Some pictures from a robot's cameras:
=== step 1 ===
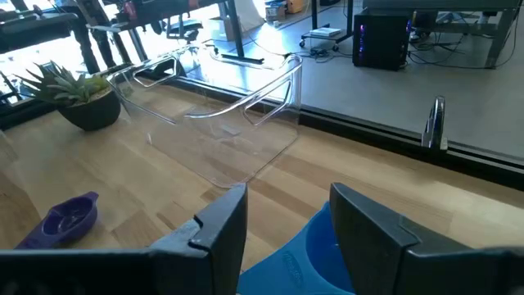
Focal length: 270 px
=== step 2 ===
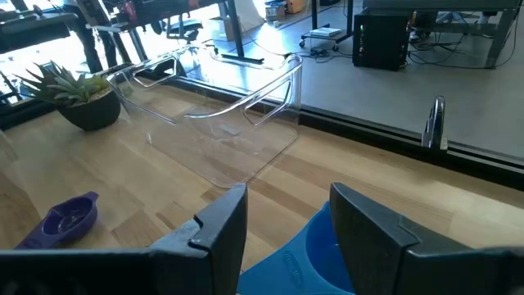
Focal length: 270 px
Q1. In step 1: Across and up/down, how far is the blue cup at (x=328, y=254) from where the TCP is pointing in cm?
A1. Move the gripper 4.1 cm to the right and 10.6 cm down.

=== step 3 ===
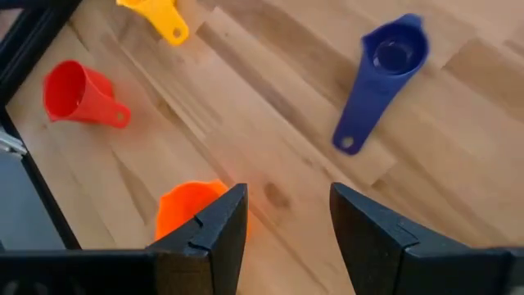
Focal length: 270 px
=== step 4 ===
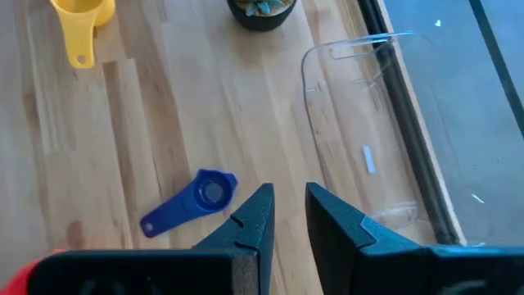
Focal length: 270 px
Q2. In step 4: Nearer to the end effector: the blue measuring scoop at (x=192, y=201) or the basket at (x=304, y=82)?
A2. The blue measuring scoop sits closer.

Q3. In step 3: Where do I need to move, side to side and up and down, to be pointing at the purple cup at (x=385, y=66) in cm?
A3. Slide 10.2 cm to the right and 4.0 cm up.

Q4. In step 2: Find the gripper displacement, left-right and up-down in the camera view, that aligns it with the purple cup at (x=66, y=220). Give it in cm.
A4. Just 23.8 cm to the left and 12.5 cm down.

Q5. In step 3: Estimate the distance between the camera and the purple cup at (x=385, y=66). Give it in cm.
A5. Somewhere near 25.2 cm.

